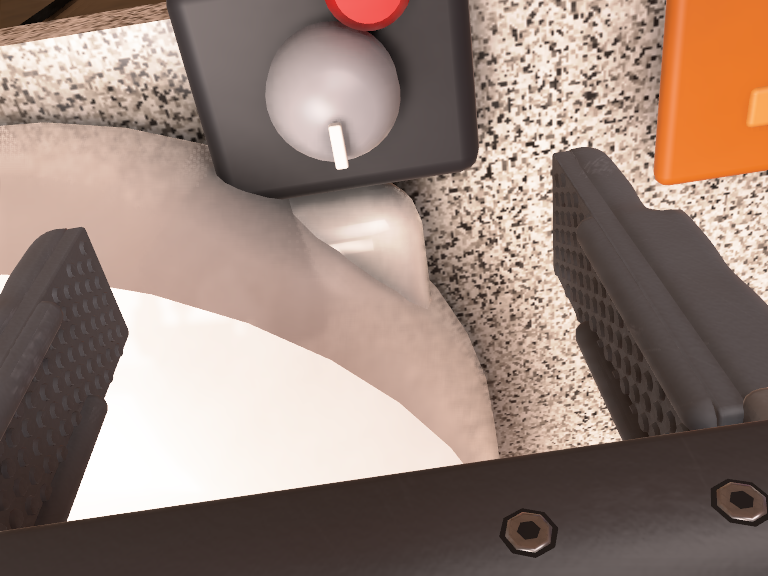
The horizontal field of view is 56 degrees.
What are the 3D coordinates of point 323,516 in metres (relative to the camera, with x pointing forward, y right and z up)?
(0.065, -0.005, -0.021)

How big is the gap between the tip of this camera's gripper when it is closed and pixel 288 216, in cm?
17.5

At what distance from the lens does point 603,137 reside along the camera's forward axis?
357mm

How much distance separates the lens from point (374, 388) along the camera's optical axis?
0.279 metres

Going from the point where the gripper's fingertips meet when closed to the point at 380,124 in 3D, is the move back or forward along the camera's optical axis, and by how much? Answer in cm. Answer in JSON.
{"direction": "forward", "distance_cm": 12.7}

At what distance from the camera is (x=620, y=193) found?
125mm

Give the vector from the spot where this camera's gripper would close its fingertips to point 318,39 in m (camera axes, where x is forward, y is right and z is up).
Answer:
(0.118, -0.013, 0.085)

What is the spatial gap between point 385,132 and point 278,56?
51 millimetres

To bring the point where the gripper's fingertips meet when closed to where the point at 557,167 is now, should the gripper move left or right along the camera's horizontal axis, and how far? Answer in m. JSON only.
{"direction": "right", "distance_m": 0.046}

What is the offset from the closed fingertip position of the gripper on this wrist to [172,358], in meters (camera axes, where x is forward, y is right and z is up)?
(0.098, -0.062, -0.033)

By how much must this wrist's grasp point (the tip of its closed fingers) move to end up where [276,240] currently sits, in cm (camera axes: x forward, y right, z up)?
(15.2, -3.4, 1.1)

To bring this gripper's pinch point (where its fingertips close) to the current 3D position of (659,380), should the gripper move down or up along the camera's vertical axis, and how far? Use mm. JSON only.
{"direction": "down", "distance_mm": 20}

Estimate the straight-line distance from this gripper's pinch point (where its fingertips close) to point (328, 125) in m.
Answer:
0.130

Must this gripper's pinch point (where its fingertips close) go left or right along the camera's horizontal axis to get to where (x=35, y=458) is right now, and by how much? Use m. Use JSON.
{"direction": "left", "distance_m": 0.044}

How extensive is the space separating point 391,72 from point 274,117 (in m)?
0.049

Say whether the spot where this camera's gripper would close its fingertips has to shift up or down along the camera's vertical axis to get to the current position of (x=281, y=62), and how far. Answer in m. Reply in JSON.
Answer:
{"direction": "up", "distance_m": 0.077}

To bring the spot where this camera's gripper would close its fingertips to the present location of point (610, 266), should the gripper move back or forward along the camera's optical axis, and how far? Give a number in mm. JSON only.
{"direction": "back", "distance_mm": 43}

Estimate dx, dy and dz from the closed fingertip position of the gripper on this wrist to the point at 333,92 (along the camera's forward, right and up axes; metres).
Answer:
(0.115, -0.007, 0.064)

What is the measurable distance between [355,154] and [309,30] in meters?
0.050

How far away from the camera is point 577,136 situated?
355 millimetres
